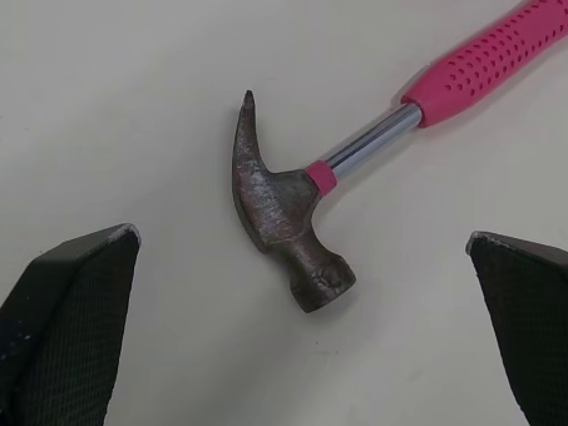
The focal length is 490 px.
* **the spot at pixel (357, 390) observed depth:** 16.0 cm
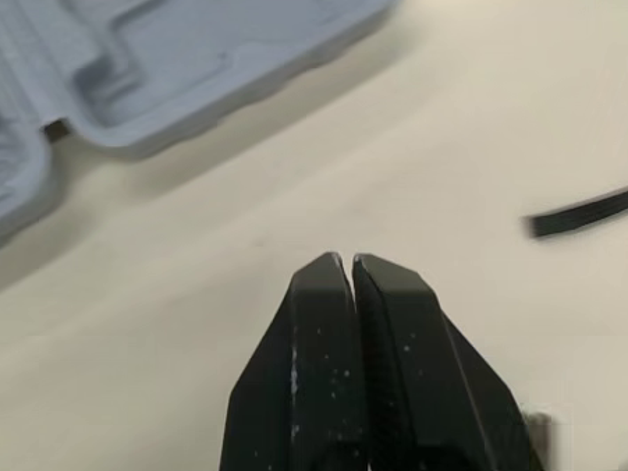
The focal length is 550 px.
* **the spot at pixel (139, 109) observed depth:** 16.9 cm
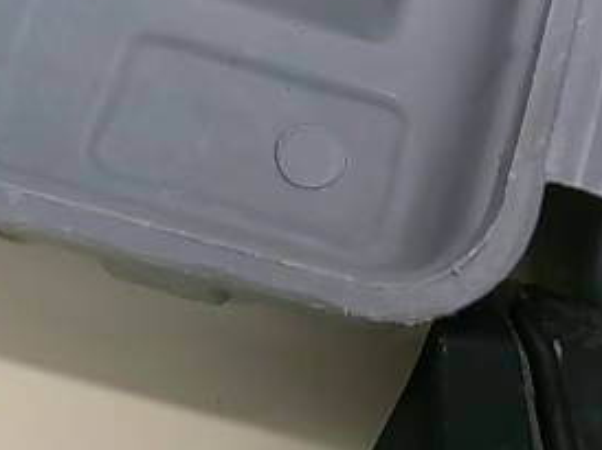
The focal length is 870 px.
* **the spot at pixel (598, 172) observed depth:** 8.4 cm
